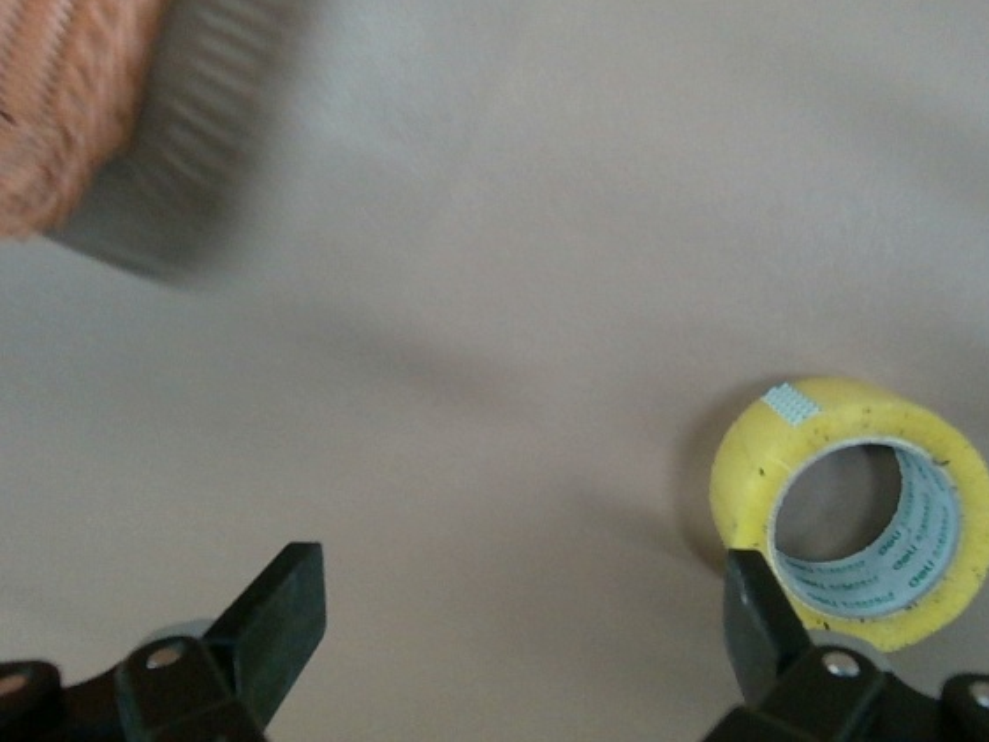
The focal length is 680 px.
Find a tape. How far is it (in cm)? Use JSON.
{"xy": [889, 593], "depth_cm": 29.9}
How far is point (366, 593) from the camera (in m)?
0.33
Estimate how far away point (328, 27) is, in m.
0.30
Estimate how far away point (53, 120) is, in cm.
24.4
